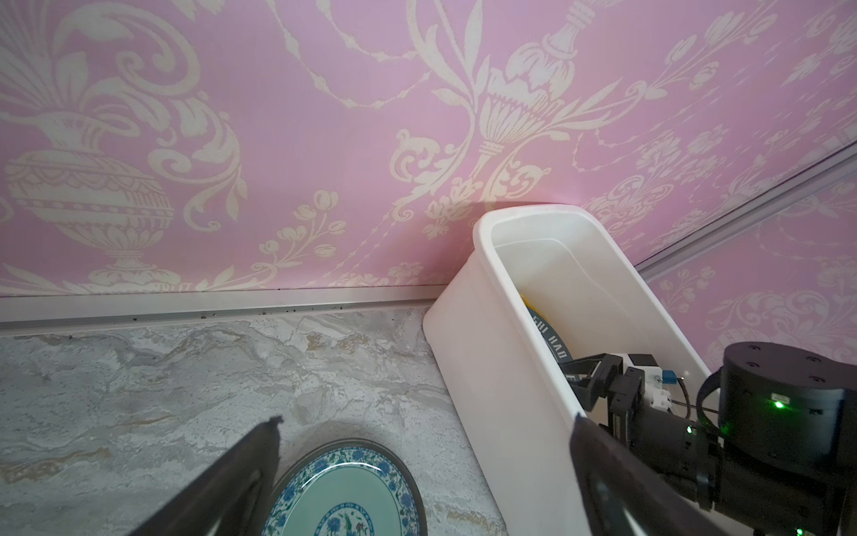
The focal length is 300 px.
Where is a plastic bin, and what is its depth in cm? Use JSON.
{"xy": [549, 255], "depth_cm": 43.5}
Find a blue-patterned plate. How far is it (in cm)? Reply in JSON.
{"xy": [346, 492], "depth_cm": 27.8}
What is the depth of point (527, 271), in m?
0.456
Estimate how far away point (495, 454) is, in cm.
31.2
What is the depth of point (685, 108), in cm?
30.1
